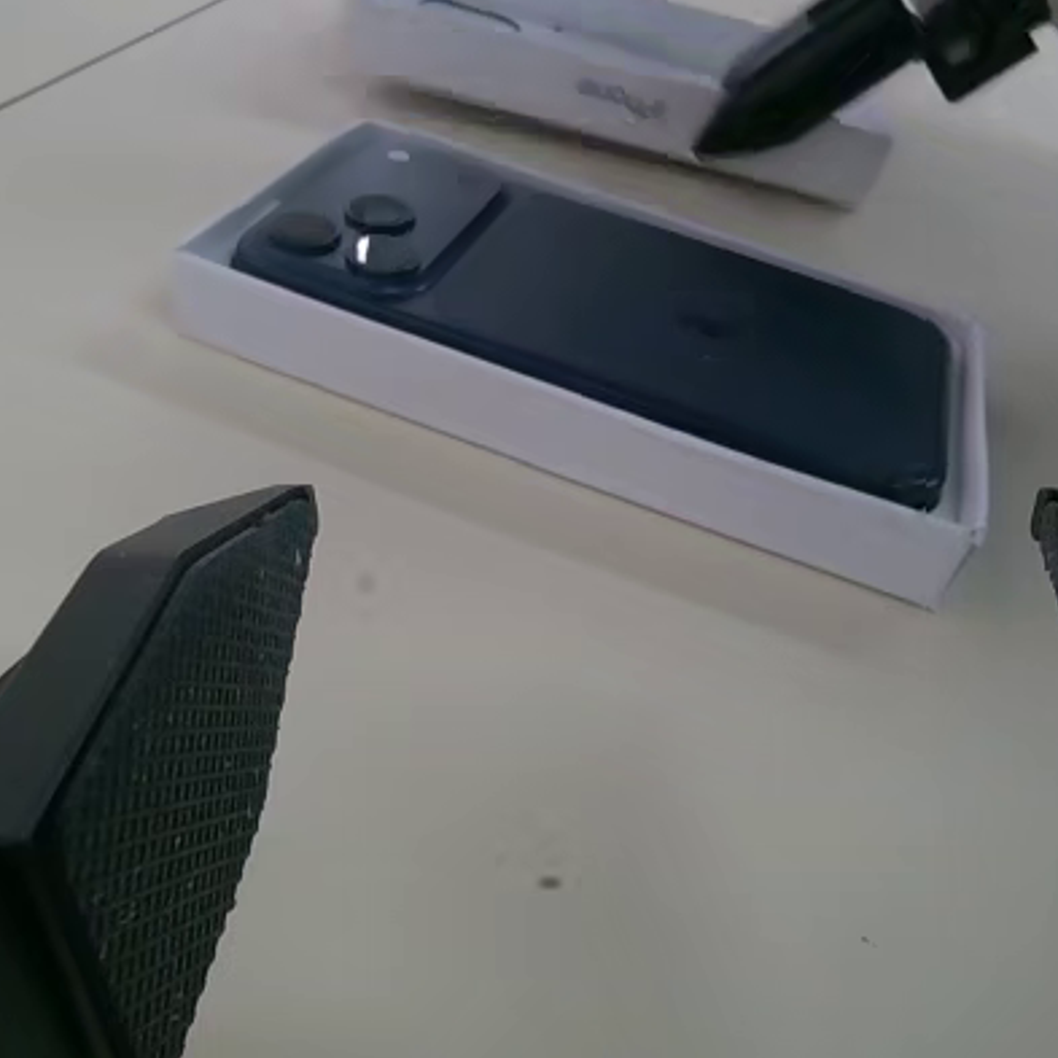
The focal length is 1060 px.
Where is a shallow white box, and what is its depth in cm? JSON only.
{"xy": [526, 413], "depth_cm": 20.8}
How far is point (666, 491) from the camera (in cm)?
20.9
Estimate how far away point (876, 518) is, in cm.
19.8
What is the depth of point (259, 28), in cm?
37.2
